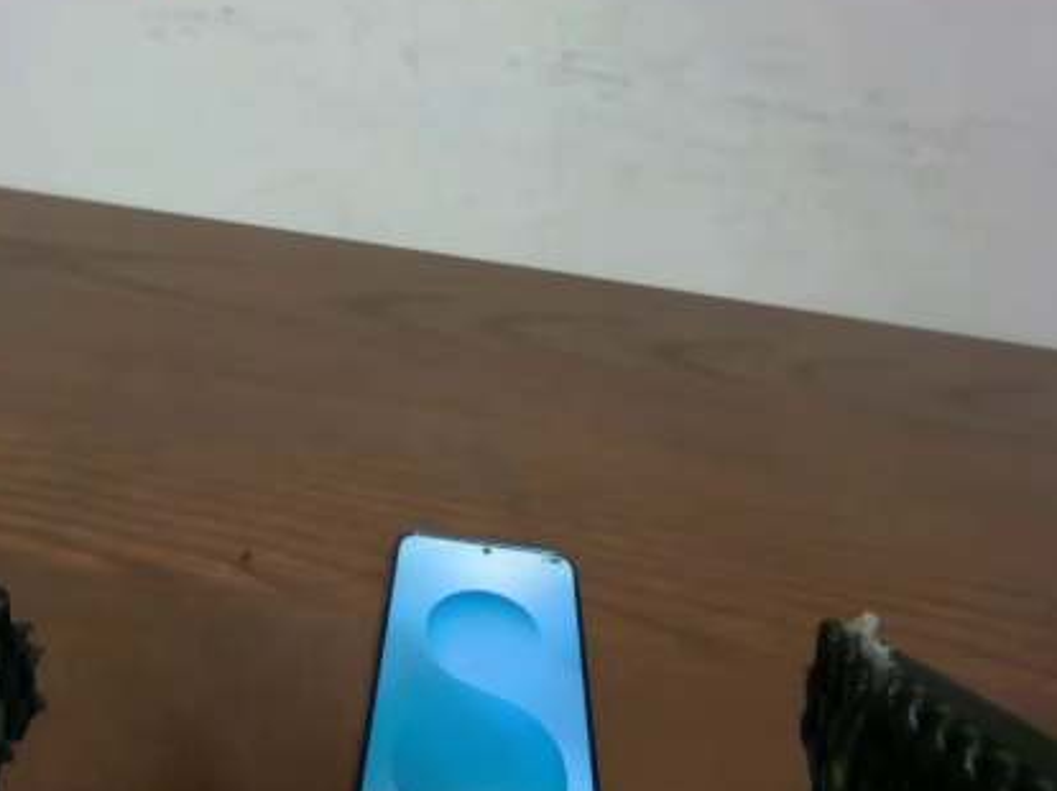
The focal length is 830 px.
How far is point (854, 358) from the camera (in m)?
0.565
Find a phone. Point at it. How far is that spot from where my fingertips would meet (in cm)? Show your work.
Where the fingertips would meet: at (416, 677), depth ≈ 9.5 cm
Phone: at (478, 743), depth ≈ 26.6 cm
Forward = object depth - fingertip depth = 26.6 - 9.5 = 17.1 cm
Right of the fingertips ≈ 1.8 cm
Down from the fingertips ≈ 8.2 cm
Distance = √(forward² + right² + down²) = √(17.1² + 1.8² + 8.2²) = 19.0 cm
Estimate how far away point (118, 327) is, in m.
0.462
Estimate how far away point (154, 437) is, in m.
0.386
